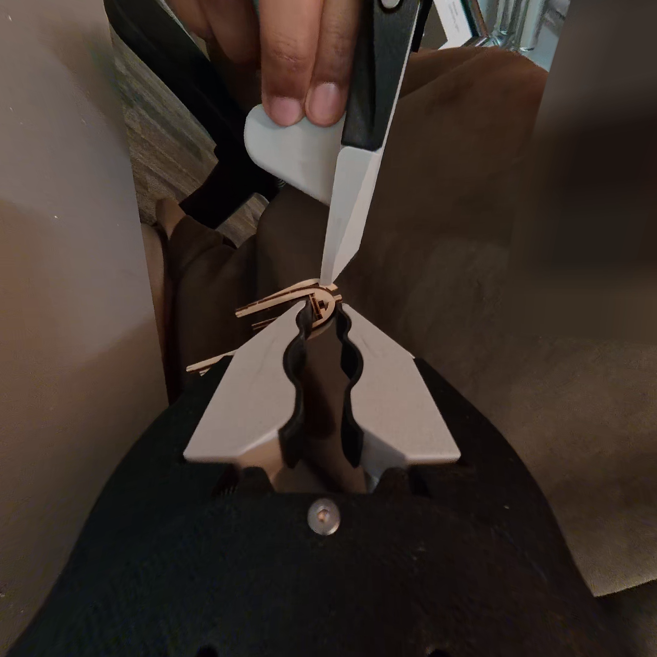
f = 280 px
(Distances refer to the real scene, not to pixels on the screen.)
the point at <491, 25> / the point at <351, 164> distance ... 362 cm.
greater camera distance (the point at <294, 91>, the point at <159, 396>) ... The point at <159, 396>.
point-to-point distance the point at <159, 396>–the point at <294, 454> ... 10 cm.
